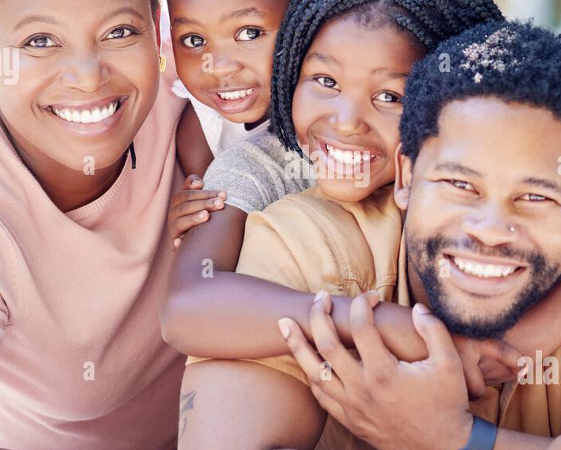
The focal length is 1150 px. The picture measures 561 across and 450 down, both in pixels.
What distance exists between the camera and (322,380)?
269 centimetres

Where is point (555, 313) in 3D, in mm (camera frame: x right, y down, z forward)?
(660, 212, 2740)

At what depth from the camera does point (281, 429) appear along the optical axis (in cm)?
271

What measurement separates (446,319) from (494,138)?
0.44 metres

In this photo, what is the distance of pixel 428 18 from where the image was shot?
3.00m

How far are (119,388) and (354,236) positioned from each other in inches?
43.4

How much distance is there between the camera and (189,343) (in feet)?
9.16

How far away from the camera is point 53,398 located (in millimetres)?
3624

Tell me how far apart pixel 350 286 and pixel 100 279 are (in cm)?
93

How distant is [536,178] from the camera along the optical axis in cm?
262

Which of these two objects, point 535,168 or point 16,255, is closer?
point 535,168

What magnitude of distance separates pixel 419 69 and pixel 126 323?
4.37 ft

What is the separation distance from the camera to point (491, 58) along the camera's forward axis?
2731 mm

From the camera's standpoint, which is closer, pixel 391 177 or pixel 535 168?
pixel 535 168

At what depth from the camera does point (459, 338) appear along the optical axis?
2742mm

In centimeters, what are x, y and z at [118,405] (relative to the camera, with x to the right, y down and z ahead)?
(-52, 58, 372)

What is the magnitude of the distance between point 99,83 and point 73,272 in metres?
0.63

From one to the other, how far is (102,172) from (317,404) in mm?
1106

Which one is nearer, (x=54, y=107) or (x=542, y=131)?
(x=542, y=131)

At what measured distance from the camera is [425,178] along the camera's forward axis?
8.93 feet

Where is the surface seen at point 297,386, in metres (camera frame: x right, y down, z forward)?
(0.04, 0.39, 2.79)
